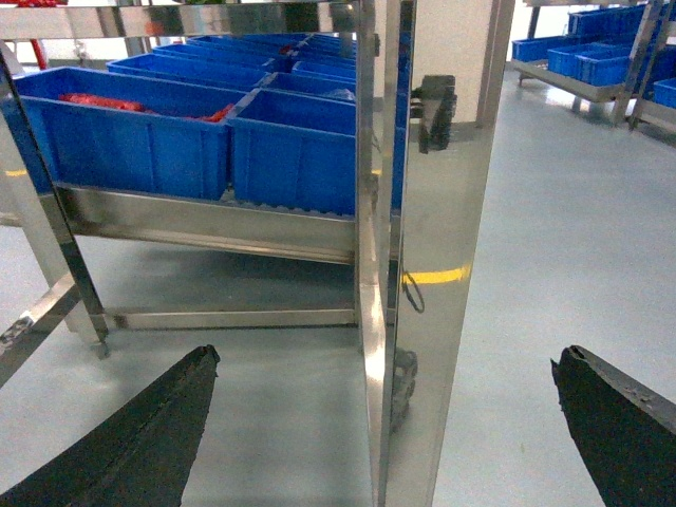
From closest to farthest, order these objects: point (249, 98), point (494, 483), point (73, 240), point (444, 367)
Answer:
point (444, 367), point (494, 483), point (73, 240), point (249, 98)

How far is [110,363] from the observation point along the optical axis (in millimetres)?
900

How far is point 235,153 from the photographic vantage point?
2.787 ft

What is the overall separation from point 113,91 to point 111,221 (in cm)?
43.0

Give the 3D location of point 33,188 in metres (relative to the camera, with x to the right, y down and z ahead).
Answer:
(-0.523, -0.123, 0.712)

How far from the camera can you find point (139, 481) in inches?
2.92

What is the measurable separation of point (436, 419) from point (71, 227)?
86.3 centimetres

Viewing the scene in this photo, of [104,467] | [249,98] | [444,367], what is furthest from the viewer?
[249,98]

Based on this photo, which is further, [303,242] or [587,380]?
[303,242]

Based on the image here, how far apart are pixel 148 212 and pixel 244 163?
0.713ft

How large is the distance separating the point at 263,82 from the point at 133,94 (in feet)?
1.239

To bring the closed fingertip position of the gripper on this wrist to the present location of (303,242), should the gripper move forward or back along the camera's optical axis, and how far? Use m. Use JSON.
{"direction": "forward", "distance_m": 0.796}

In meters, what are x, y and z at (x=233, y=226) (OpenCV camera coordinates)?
(-0.226, -0.072, 0.873)

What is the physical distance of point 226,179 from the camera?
0.912 m

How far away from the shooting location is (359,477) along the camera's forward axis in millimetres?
687

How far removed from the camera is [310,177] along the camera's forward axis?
88.9 cm

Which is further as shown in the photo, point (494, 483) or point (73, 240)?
point (73, 240)

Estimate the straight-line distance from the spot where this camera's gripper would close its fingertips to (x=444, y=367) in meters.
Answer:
0.183

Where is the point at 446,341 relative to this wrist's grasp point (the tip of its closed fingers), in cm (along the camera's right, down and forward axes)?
(5.2, 2.5, 15.4)

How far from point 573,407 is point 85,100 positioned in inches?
48.03

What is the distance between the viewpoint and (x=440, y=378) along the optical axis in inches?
10.90

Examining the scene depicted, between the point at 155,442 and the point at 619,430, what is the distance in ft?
0.283

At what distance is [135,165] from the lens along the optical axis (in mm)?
853

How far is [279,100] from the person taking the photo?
111.0cm

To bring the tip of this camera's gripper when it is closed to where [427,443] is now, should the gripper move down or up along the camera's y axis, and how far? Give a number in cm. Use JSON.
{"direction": "down", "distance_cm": 11.3}

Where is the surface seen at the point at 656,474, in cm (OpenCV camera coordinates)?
(5.2, 3.6, 7.1)
